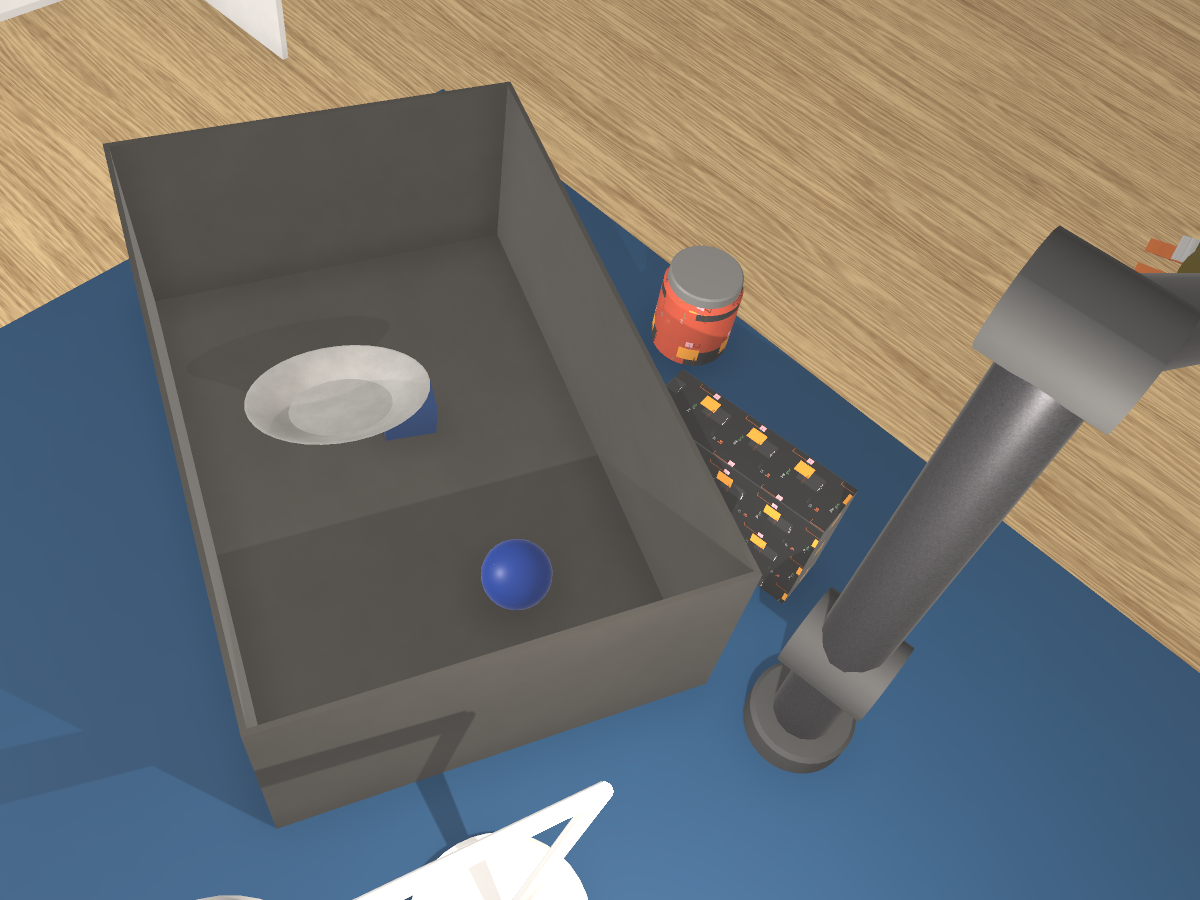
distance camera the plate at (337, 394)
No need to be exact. That's 1138 mm.
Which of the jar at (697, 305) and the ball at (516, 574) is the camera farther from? The jar is the farther one.
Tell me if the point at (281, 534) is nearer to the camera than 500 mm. No.
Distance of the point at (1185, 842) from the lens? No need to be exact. Estimated at 1044 mm.
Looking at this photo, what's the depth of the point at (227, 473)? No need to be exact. Around 1130 mm.
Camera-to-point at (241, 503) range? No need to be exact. The depth is 1114 mm.
